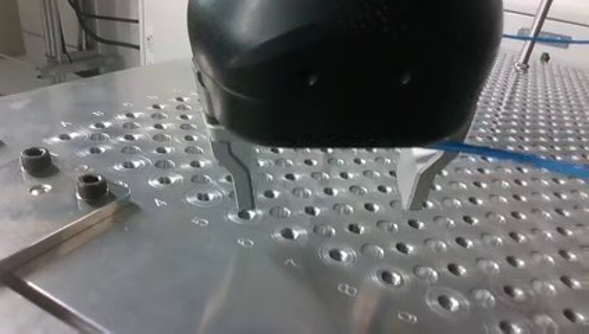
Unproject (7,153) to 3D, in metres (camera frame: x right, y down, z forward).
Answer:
(-0.123, -0.011, 0.178)

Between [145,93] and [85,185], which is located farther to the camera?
[145,93]

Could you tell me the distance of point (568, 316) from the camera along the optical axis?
14.4 centimetres

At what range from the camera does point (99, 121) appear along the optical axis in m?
0.219

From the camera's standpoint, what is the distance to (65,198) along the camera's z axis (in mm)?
150

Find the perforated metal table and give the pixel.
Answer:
[432, 285]

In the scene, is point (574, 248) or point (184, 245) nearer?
point (184, 245)

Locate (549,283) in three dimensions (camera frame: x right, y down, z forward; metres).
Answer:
(0.093, 0.038, 0.158)

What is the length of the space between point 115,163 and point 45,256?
6.3cm

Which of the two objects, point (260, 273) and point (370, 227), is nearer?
point (260, 273)

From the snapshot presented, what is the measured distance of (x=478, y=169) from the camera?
0.790 ft

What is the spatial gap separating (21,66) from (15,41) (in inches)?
7.37

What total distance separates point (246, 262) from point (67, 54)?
199.0 cm

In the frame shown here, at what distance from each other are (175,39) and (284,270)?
1543 mm

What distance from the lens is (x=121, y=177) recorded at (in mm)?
176

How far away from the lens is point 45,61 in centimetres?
174.1

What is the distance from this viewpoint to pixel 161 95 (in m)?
0.265

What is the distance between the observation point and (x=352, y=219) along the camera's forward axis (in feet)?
0.576
